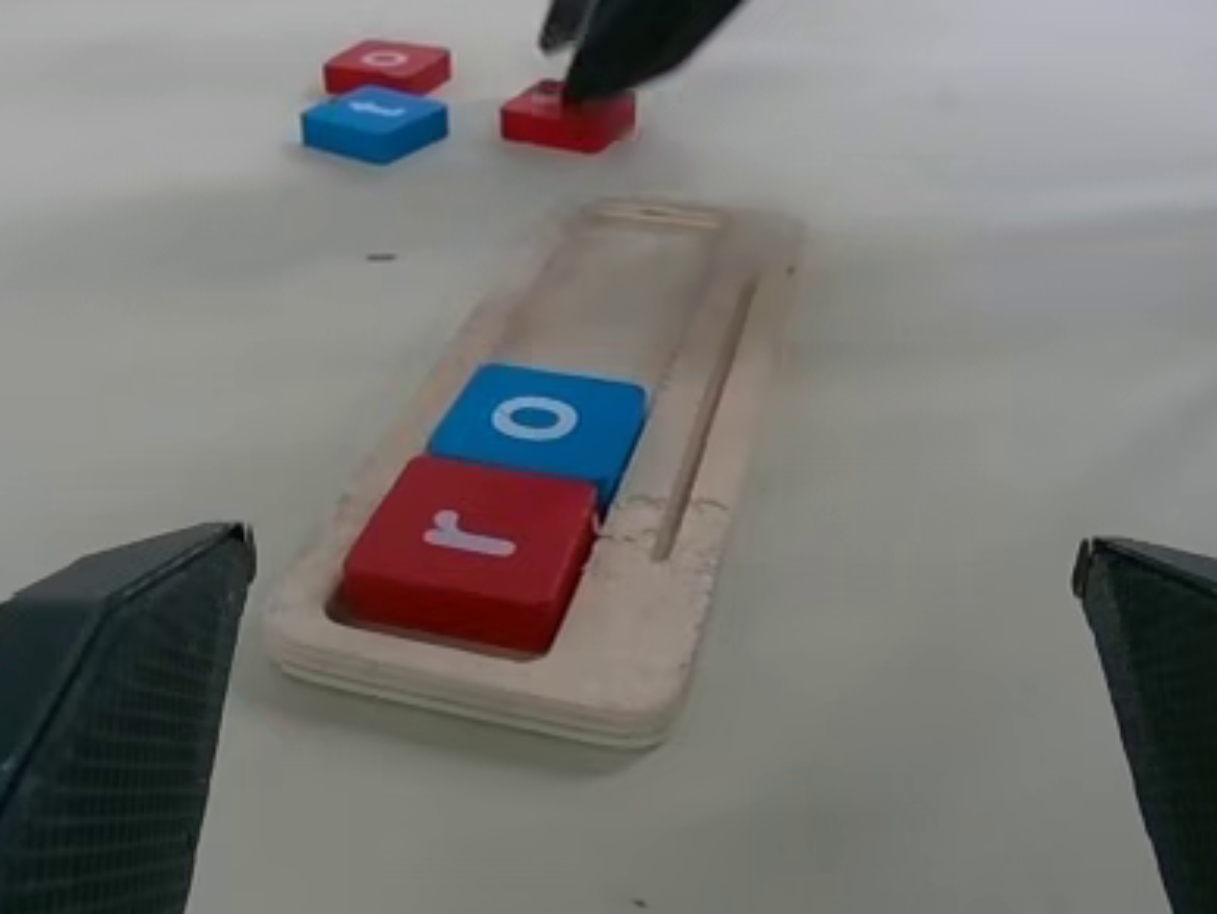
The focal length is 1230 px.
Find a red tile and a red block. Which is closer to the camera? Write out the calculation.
Red tile: at (405, 67), depth ≈ 40.1 cm
Red block: at (473, 552), depth ≈ 18.7 cm
Compare the depths: 18.7 < 40.1
Answer: red block
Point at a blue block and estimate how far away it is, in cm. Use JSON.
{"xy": [514, 414], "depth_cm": 22.0}
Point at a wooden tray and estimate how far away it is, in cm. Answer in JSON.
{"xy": [661, 295], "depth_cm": 28.7}
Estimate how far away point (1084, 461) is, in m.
0.241
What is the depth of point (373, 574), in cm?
18.3
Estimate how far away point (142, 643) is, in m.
0.078
